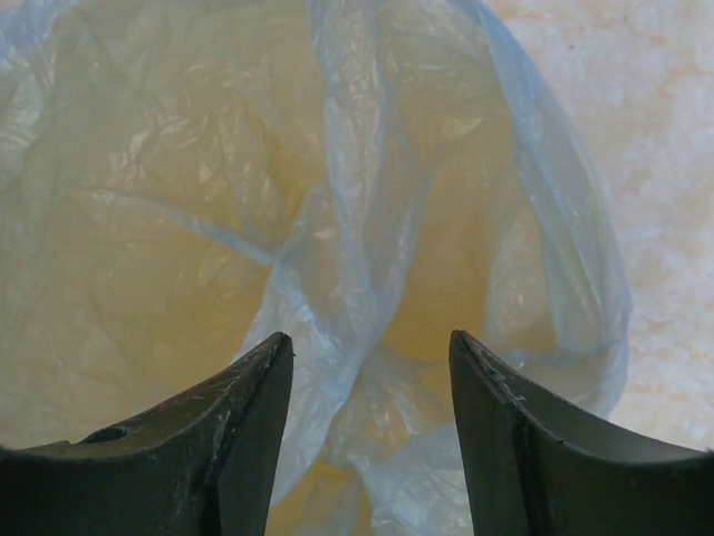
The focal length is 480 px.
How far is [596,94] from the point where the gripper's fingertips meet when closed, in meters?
0.34

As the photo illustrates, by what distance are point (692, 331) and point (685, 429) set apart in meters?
0.09

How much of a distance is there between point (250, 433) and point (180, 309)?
0.17 m

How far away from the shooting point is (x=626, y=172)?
14.92 inches

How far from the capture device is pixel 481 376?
0.350 ft

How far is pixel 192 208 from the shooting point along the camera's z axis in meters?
0.24

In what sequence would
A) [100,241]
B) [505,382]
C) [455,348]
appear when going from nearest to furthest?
[505,382] → [455,348] → [100,241]

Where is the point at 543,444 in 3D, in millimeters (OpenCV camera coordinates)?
(27, 25, 67)

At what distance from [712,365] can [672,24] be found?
281 mm

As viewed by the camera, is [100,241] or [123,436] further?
[100,241]

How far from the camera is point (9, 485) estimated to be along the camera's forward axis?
41mm

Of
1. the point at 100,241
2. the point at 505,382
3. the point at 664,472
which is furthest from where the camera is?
the point at 100,241

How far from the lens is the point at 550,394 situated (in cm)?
9.2

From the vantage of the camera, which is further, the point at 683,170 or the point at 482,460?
the point at 683,170

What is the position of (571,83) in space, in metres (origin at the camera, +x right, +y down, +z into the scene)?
(0.172, -0.148, 0.376)

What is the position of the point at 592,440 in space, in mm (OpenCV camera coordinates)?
(34, 25, 67)

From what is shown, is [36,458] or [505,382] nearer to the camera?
[36,458]

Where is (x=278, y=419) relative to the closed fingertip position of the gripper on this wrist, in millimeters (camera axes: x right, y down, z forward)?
(-25, 18, -22)

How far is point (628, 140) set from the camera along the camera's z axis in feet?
1.23

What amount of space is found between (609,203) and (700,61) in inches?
5.12

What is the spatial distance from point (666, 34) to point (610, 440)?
0.42m

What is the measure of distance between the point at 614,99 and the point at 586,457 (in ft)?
1.31

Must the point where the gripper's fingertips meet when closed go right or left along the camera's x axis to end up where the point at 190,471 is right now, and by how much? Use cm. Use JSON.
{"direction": "left", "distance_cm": 2.8}

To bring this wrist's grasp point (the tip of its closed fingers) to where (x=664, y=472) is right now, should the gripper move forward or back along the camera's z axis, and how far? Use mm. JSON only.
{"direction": "back", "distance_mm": 108}

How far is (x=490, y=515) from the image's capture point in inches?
3.80

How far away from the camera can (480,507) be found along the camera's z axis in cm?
10.6

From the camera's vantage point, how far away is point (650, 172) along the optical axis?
377 millimetres
